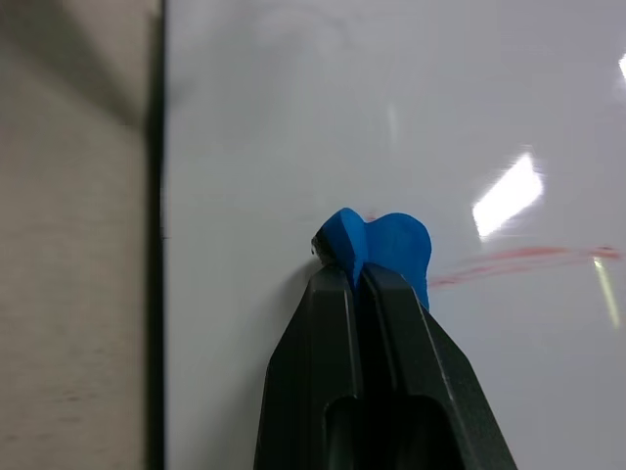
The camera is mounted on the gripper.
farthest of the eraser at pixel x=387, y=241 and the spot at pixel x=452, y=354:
the eraser at pixel x=387, y=241
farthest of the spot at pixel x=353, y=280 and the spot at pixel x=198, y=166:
the spot at pixel x=198, y=166
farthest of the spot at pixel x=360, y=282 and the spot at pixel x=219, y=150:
the spot at pixel x=219, y=150
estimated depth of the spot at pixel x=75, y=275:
11 cm
